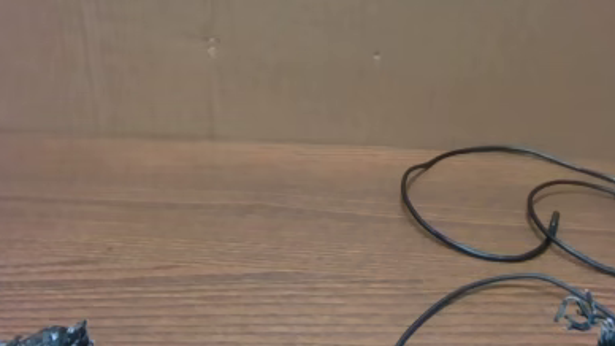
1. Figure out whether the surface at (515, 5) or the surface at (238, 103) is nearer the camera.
surface at (515, 5)
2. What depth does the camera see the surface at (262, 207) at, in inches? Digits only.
19.7
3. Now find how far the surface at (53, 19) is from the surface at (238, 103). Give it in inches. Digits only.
9.1
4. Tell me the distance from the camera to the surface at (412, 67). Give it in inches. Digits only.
22.9
